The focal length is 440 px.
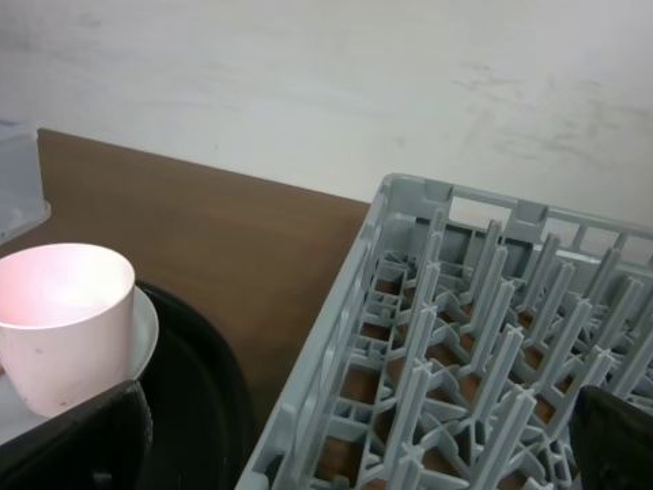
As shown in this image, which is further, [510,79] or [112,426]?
[510,79]

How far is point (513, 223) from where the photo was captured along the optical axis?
43.8cm

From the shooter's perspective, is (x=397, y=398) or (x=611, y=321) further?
(x=611, y=321)

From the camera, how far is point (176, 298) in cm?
36.5

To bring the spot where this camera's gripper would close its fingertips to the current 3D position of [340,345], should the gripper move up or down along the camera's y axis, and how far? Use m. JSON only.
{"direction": "down", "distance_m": 0.027}

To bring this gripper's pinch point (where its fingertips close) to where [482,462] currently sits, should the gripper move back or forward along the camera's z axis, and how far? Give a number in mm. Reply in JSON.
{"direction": "forward", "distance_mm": 148}

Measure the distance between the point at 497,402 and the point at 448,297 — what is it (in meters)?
0.140

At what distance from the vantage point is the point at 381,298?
0.415 m

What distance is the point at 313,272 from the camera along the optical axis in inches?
18.13

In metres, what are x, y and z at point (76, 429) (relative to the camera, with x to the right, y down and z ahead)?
(-0.041, 0.030, 0.075)

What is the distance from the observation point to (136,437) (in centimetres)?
9.3

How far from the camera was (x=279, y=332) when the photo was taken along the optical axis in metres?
0.374

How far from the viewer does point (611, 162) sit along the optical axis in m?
0.511

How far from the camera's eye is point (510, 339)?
0.847 feet

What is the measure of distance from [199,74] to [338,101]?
0.200m

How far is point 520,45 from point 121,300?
0.487m

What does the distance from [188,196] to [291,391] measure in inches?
17.46

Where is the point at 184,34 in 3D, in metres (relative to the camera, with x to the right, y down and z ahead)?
(-0.190, -0.282, 0.603)

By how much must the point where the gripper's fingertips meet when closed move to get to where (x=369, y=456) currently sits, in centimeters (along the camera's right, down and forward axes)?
(1.9, 9.1, 16.5)

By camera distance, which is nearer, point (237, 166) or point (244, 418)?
point (244, 418)

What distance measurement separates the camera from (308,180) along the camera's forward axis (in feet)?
2.113

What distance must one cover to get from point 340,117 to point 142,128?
1.025ft

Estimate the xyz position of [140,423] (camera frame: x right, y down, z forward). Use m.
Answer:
(-0.039, 0.037, 0.095)

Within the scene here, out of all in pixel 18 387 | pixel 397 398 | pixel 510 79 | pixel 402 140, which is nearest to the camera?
pixel 18 387

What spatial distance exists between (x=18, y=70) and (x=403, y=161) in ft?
1.988

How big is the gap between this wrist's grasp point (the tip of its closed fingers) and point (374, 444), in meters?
0.196

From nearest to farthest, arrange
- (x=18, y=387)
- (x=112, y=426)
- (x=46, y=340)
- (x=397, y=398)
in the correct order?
(x=112, y=426) → (x=46, y=340) → (x=18, y=387) → (x=397, y=398)
